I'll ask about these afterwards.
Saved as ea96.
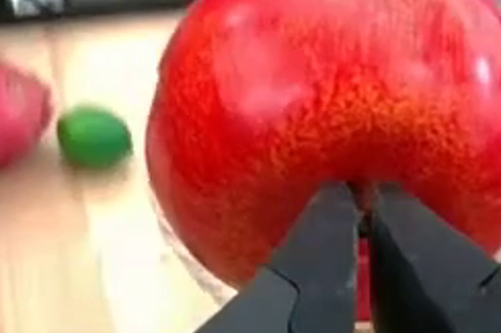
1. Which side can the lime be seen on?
left
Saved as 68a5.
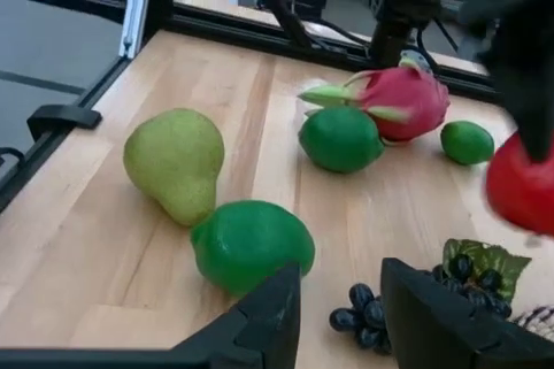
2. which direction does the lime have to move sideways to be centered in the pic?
left
